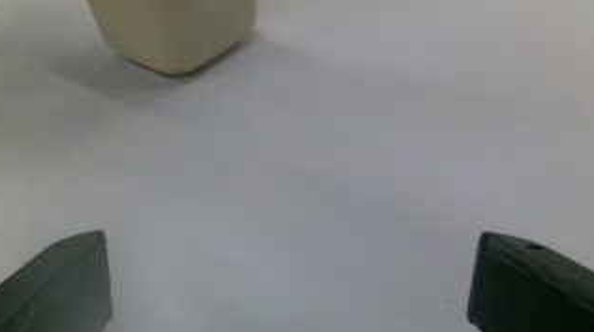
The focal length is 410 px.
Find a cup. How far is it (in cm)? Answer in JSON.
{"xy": [175, 30], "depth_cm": 21.3}
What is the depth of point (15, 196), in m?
0.191
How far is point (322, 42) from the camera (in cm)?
25.0
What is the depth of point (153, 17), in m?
0.207
